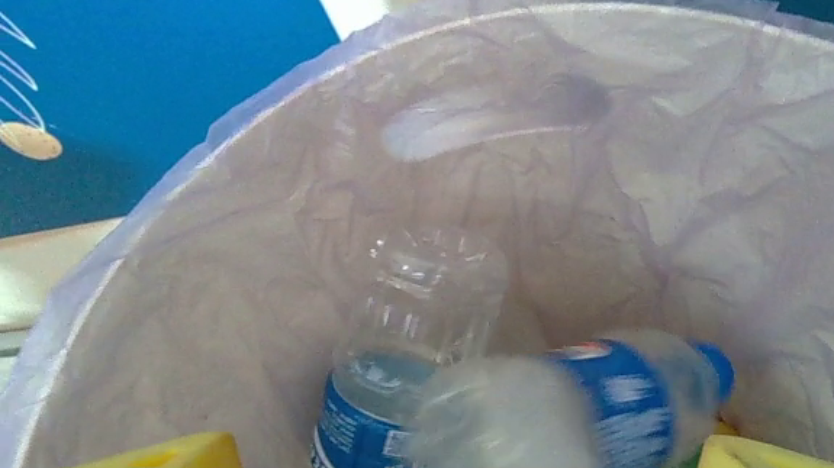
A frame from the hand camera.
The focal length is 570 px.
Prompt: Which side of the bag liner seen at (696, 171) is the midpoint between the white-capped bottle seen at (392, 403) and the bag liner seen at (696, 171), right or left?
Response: Left.

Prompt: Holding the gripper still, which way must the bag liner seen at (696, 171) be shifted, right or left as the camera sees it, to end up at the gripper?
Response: Left.

